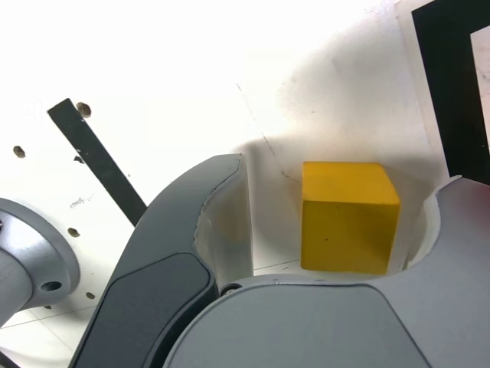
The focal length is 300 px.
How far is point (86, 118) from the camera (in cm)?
17.3
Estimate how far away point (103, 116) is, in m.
0.171
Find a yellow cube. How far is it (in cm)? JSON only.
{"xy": [349, 218], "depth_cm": 12.7}
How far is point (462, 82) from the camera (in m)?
0.130
